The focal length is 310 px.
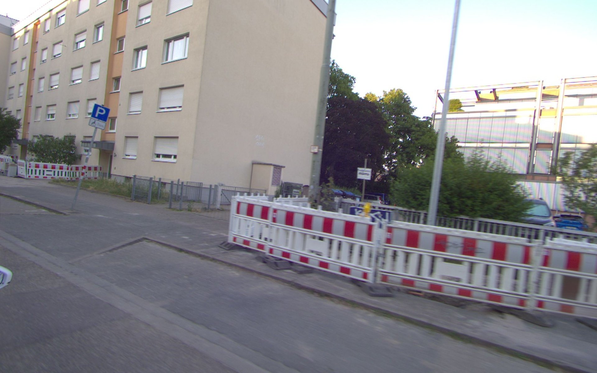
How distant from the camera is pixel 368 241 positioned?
15.7 ft

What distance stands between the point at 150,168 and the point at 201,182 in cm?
400

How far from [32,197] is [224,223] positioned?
297 inches

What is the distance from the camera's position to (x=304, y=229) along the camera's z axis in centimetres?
544

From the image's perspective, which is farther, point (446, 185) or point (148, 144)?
point (148, 144)

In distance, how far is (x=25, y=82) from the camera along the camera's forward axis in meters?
32.7

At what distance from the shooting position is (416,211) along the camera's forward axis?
8.91 meters

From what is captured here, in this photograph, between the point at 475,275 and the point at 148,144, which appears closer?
the point at 475,275

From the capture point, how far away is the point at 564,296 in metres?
5.20

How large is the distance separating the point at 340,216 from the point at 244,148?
1135 centimetres

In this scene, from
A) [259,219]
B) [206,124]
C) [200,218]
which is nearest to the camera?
[259,219]

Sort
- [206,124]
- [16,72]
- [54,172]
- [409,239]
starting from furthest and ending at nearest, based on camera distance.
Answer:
[16,72] > [54,172] > [206,124] > [409,239]

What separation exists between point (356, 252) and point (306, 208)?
2.49 metres

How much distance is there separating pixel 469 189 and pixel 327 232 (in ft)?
17.4

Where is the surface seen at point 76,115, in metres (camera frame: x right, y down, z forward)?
(-18.20, -6.20, 24.99)

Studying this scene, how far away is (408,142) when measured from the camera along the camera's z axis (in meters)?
36.5

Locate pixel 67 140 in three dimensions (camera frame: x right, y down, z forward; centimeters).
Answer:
(-1751, -398, 2311)

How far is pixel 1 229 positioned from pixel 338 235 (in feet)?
22.9

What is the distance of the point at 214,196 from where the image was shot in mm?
15750

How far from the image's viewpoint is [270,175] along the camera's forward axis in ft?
61.6

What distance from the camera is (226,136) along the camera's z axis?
17628mm

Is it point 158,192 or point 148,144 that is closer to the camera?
point 158,192

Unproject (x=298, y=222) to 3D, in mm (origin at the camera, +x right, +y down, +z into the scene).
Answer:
(-25, 469, 5519)
